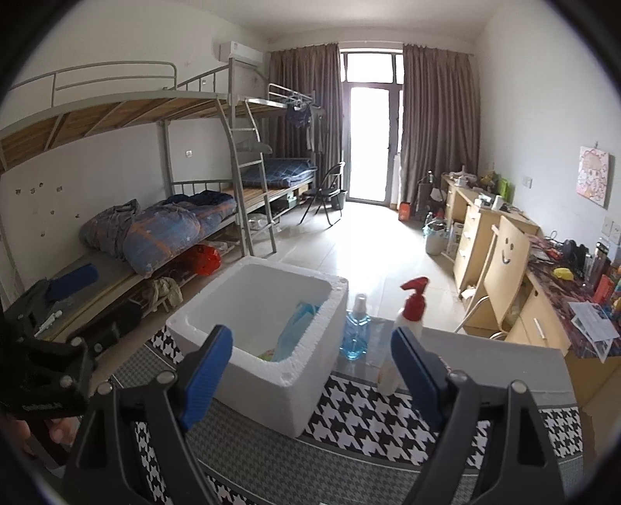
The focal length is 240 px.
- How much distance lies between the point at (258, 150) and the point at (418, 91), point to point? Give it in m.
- roughly 2.56 m
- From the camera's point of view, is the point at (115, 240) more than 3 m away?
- no
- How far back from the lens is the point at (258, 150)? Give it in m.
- The depth is 1.82 m.
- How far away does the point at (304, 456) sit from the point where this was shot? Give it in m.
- 0.24 m.
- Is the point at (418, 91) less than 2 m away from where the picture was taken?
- no
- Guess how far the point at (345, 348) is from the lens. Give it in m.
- Close to 0.40 m.
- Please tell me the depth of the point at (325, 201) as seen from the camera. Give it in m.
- Roughly 3.15 m.
